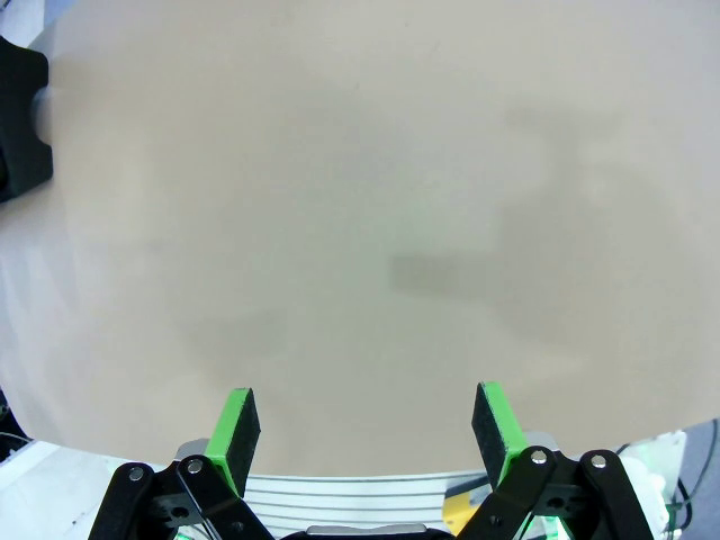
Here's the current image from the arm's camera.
[INFO] depth of point (84,239): 15.3 inches
[INFO] d(point (107,431), point (462,132)): 22.4 inches
[INFO] lens-to-point (424,35) distance: 10.1 inches
[INFO] farther from lens, point (320,223) or point (462,132): Point (320,223)
